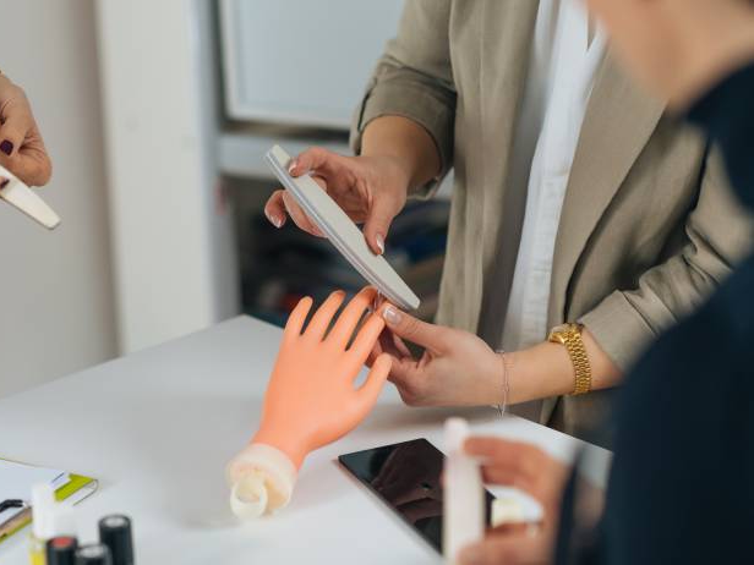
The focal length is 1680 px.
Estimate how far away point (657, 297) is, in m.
1.379
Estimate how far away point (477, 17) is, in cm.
151.0
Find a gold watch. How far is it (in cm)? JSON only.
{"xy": [575, 355], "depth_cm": 140.1}
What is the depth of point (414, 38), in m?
1.618
